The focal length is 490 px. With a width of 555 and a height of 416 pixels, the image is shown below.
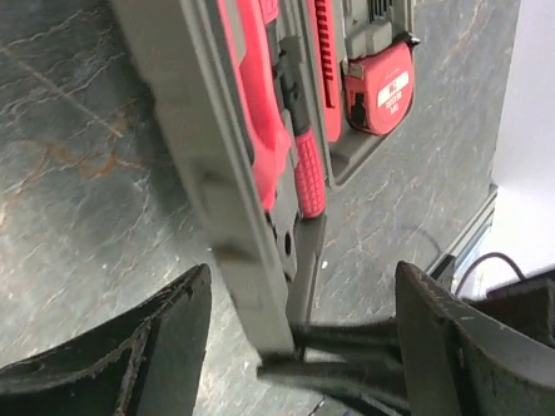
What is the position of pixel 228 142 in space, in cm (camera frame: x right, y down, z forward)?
(-1.5, -2.0, 15.0)

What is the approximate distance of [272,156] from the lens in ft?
0.615

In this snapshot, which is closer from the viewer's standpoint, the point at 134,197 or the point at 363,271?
the point at 134,197

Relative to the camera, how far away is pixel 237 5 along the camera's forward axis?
0.531 feet

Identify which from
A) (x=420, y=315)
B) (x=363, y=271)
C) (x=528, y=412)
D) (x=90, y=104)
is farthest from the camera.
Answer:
(x=363, y=271)

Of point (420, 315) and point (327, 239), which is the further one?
point (327, 239)

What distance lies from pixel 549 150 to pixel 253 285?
27.00 inches

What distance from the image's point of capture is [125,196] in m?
0.217

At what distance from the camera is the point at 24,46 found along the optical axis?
0.168 metres

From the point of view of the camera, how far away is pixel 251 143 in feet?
0.538

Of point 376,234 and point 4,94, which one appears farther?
point 376,234

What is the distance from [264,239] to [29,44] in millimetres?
103

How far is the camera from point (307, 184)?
0.842 feet

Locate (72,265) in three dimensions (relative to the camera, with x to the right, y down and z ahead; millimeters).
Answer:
(-84, 23, 206)

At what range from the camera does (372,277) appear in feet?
1.538

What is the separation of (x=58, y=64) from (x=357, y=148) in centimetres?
19.4

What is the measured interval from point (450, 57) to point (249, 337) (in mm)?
382

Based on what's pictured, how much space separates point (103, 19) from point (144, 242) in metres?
0.098

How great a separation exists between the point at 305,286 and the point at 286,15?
0.121 m

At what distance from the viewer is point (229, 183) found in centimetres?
15.7

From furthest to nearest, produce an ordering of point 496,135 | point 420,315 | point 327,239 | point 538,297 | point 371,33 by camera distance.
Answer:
point 496,135 > point 327,239 > point 371,33 > point 538,297 > point 420,315

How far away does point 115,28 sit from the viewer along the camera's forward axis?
19.2 centimetres

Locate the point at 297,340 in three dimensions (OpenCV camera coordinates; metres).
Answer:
(0.009, 0.056, 0.209)
